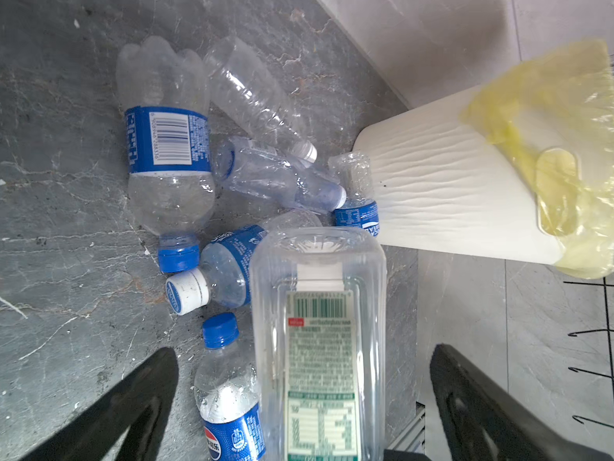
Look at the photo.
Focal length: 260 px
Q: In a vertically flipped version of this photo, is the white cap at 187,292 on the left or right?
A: left
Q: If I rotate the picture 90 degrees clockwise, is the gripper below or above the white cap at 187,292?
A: below
